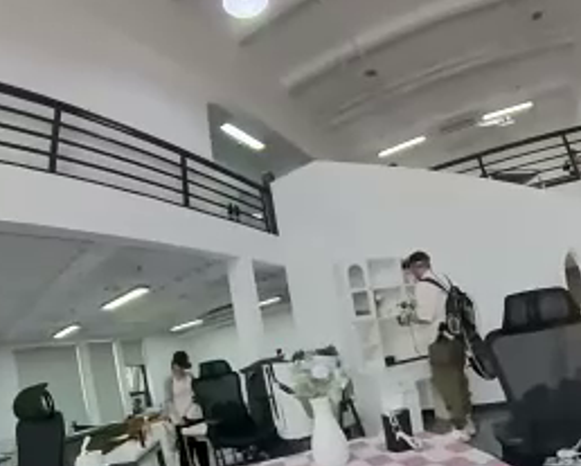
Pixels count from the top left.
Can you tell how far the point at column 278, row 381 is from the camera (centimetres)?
298.3 cm

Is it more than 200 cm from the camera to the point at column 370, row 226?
yes

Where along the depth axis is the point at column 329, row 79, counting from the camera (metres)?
6.088 m

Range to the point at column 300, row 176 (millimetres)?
4649 mm

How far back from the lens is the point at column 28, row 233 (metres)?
2.457 m

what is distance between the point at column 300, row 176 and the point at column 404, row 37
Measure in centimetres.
301.1 cm

